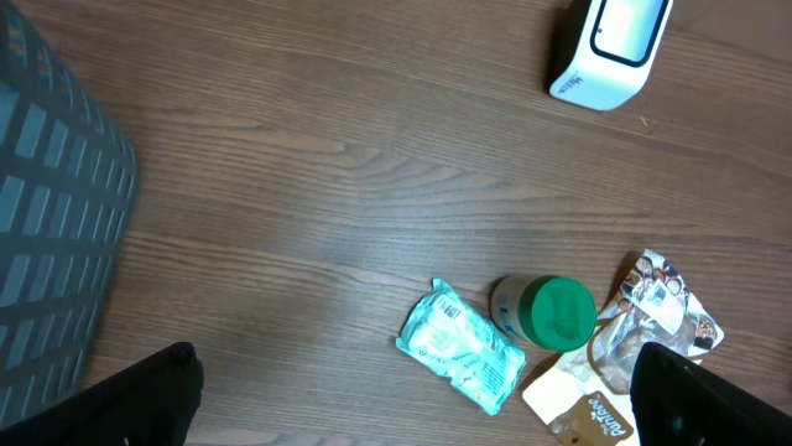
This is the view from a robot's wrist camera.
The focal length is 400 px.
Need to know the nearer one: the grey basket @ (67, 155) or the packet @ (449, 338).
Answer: The grey basket
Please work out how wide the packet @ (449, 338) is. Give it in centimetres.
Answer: Approx. 6.8 centimetres
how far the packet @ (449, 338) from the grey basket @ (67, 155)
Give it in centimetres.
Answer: Approx. 32.9 centimetres
